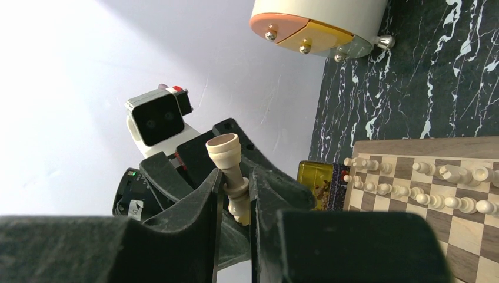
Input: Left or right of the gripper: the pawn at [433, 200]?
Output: Right, that's it.
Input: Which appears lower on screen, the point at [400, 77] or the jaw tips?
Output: The jaw tips are lower in the image.
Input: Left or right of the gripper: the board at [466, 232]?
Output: Right, that's it.
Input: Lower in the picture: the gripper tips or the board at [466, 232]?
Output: The board at [466, 232] is lower in the picture.
